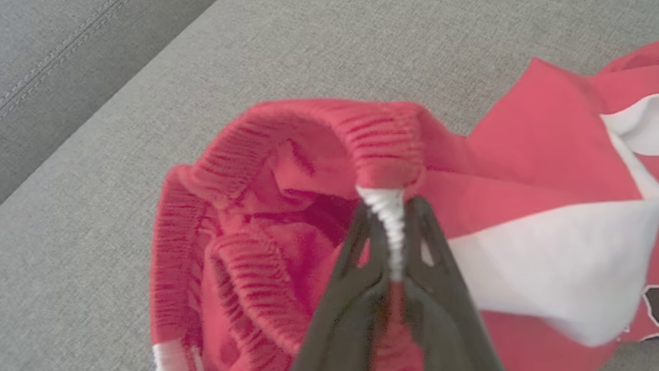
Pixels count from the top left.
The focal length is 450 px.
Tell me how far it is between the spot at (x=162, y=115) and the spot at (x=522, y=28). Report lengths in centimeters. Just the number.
22

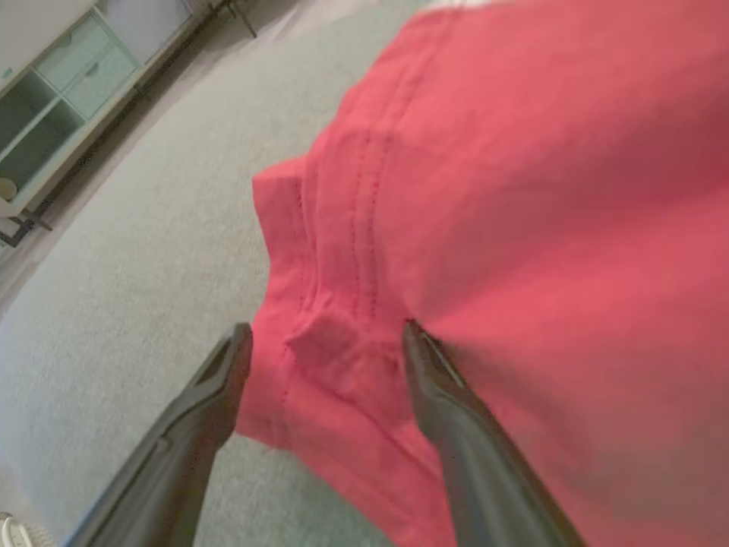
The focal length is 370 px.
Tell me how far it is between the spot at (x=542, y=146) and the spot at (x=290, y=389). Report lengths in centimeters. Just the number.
9

